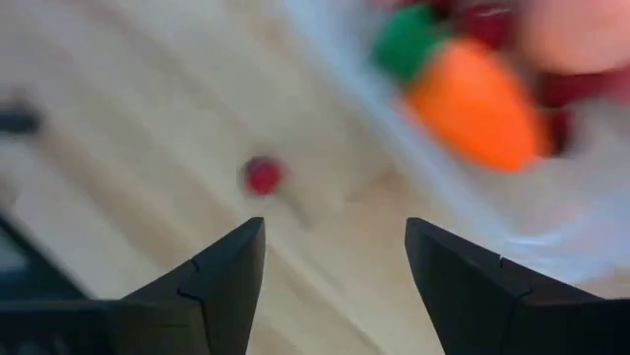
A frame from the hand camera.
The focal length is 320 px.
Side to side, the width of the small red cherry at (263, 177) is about 0.02 m.
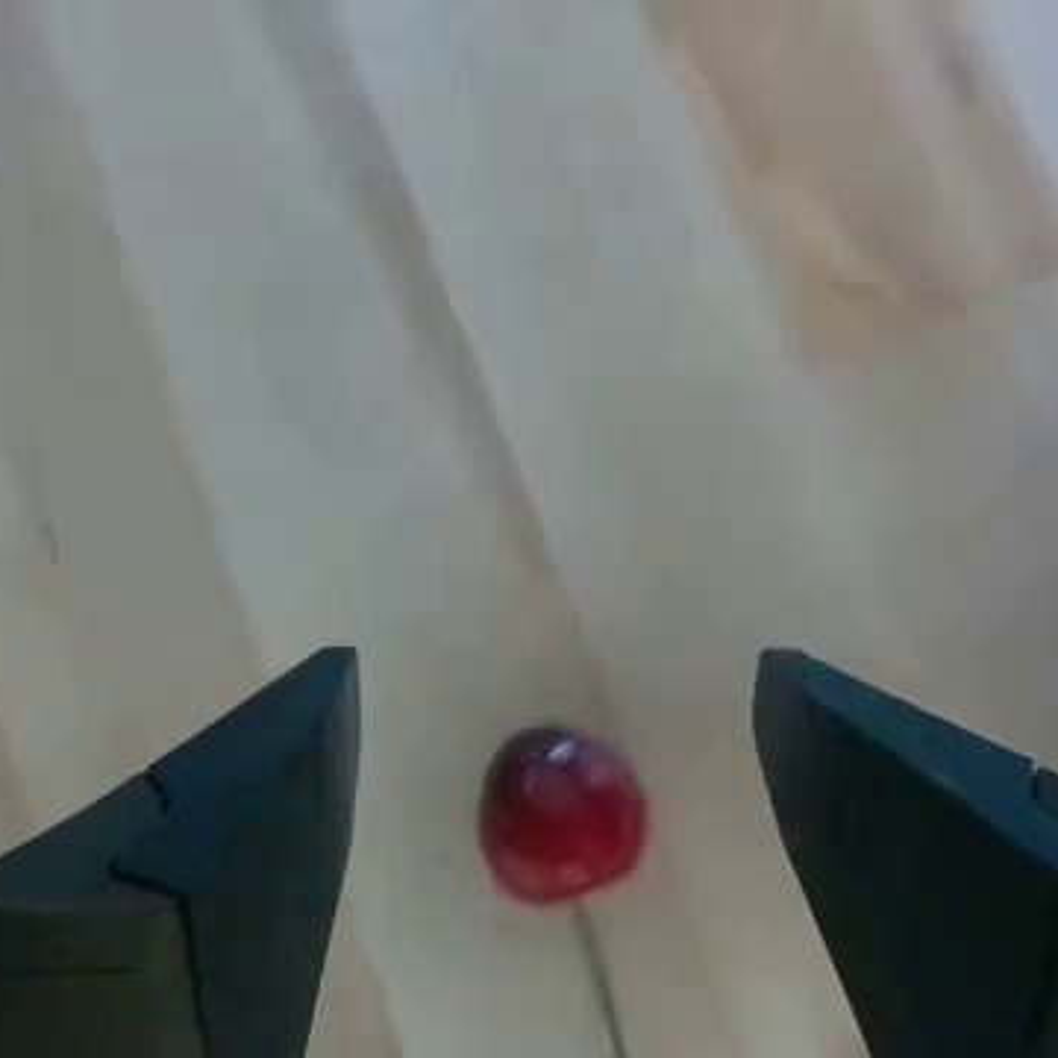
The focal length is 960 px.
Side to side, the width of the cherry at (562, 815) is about 0.02 m.
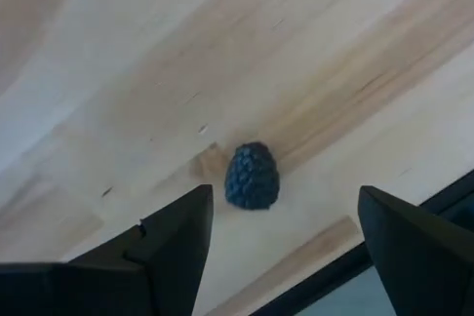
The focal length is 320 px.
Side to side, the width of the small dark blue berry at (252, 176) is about 0.02 m.
